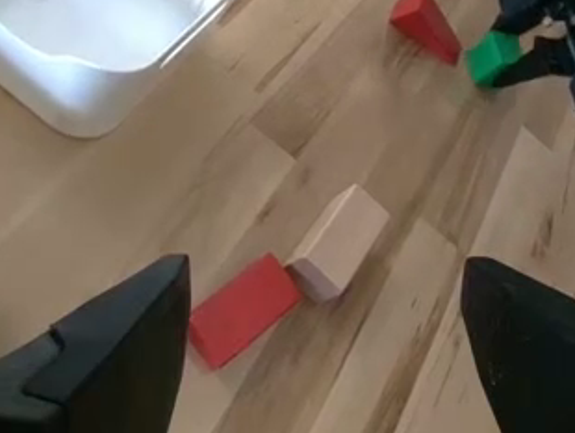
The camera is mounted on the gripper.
How broad is the wood block at (342,235)? Use mm.

Roughly 33 millimetres

Along its longest axis, how long is the wood block at (342,235)? Use mm.

Roughly 66 millimetres

Measure the width of the red block at (255,298) from the image. Use mm.

Roughly 30 millimetres

What is the distance between the red block at (255,298) and the wood block at (342,235), measured point to point? Use mm.

Roughly 60 millimetres

What would a ruler say the red block at (255,298) is, lengthwise? Use mm.

Roughly 62 millimetres

